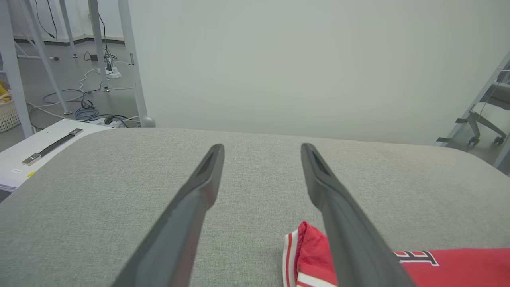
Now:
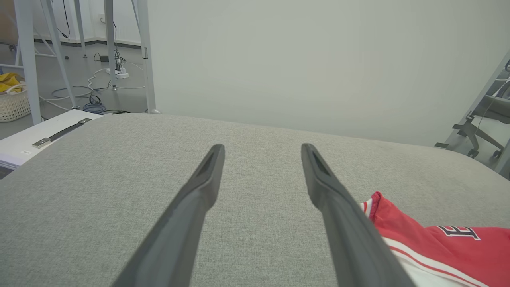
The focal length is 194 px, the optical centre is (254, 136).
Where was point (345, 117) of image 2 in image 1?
[344, 116]
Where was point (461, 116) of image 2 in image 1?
[464, 111]
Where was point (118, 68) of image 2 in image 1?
[109, 68]
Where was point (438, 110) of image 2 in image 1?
[441, 105]
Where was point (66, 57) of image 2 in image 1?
[55, 58]
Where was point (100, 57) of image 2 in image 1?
[90, 56]
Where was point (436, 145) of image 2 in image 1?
[437, 140]
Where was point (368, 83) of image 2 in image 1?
[368, 81]
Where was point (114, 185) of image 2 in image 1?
[99, 224]
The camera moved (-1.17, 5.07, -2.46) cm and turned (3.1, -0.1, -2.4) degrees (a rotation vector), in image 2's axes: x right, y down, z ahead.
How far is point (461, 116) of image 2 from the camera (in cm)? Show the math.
In image 1: (464, 111)
Lens distortion: too large to triangulate
Depth ≈ 71.2 cm
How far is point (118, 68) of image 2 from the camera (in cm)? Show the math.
In image 1: (109, 68)
Lens distortion: small
Without the rotation = (109, 68) rotated by (-3.1, 0.1, 2.4) degrees = (115, 74)
Parallax in y = 74 - 68 = 6 px, too small to triangulate
Depth ≈ 166.5 cm
